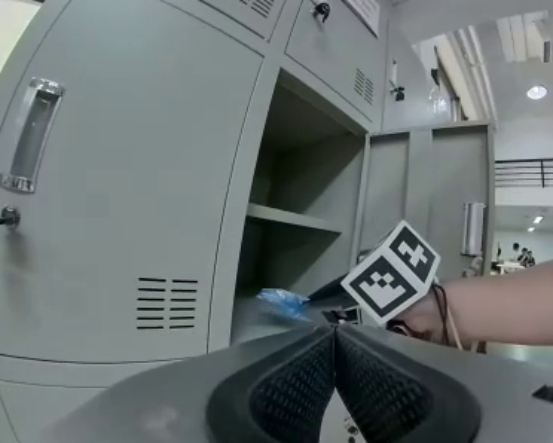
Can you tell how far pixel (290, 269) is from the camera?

627 millimeters, roughly.

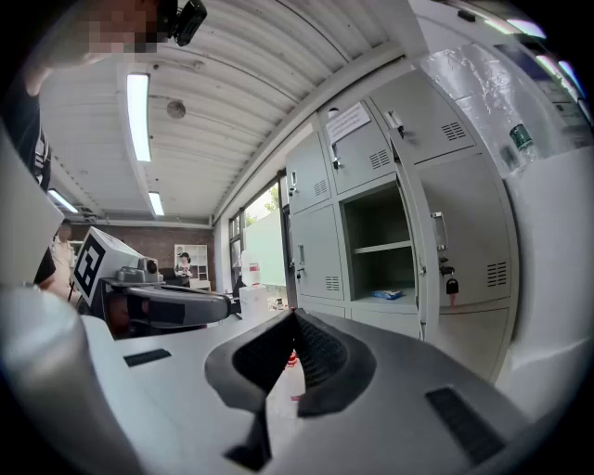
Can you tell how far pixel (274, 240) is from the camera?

2284 millimeters, roughly.

